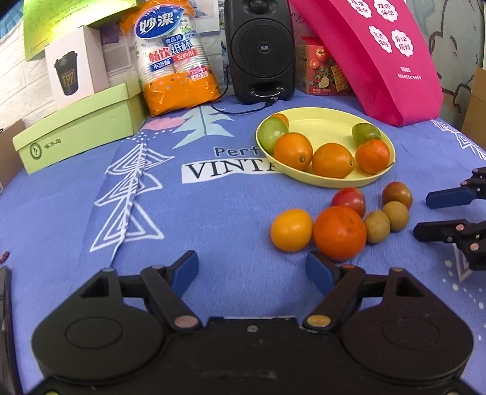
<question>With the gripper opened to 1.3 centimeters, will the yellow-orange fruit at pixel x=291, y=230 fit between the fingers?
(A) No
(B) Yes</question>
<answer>A</answer>
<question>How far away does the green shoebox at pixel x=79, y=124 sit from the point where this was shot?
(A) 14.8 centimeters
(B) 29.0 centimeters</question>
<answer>B</answer>
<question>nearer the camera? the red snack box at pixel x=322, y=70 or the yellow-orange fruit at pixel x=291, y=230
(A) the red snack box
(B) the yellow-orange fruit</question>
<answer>B</answer>
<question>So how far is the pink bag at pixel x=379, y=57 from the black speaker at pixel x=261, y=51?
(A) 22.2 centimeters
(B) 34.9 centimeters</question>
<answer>A</answer>
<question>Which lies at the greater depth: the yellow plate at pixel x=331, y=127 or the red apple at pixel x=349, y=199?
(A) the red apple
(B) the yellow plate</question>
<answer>B</answer>
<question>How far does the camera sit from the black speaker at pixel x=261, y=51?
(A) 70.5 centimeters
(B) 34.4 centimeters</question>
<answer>B</answer>
